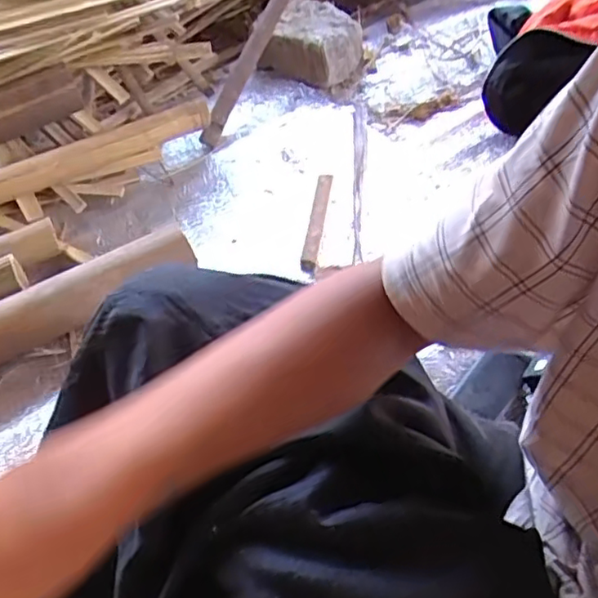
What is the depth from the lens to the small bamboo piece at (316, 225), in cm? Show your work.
Opposite edges: (325, 174), (306, 273)
Physical span across the line of sight ≈ 13.8 cm
Span in the image = √((325 − 306)² + (273 − 174)²) = 101 px
Focal length ≈ 630 px
Distance = focal length × physical span / span in the image = 630 × 13.8 / 101 = 86.1 cm
